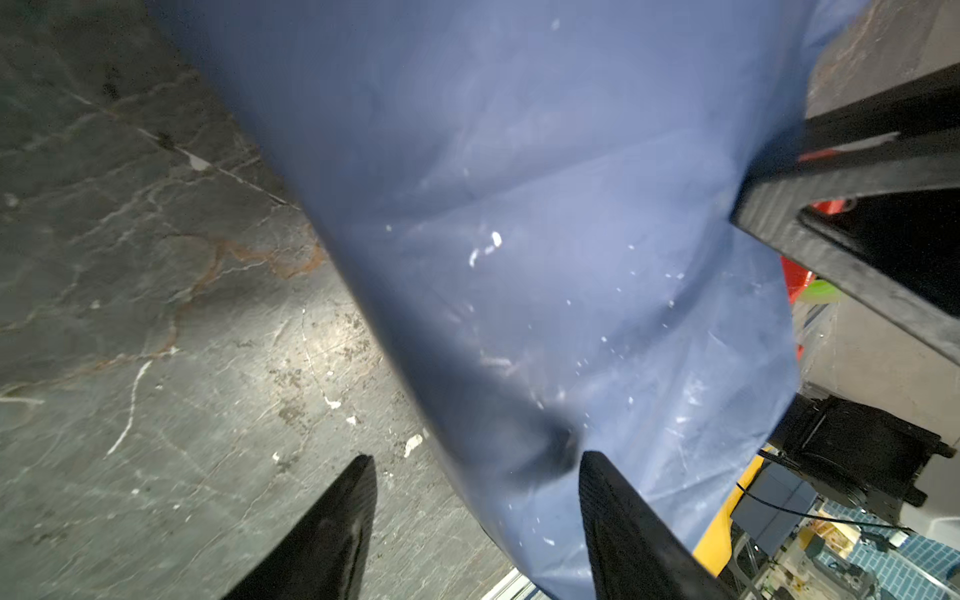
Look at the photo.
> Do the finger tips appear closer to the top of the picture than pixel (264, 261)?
No
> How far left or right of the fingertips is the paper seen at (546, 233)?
Right 1.3 cm
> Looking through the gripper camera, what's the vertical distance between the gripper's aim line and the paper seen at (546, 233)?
Up 6.8 cm
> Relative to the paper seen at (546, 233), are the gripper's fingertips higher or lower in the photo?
Lower
